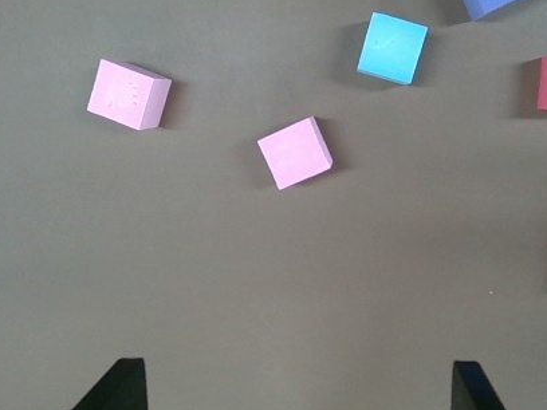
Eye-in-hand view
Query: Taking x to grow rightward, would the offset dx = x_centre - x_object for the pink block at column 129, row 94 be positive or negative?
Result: positive
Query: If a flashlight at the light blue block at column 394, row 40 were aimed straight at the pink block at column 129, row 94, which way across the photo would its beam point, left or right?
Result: left
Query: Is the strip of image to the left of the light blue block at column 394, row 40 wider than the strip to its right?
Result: yes
